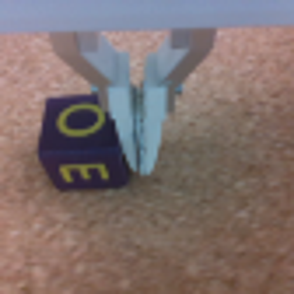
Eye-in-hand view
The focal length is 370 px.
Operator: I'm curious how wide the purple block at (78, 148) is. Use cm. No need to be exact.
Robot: Approximately 3 cm.
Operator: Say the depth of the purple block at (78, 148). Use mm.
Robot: Depth: 157 mm.
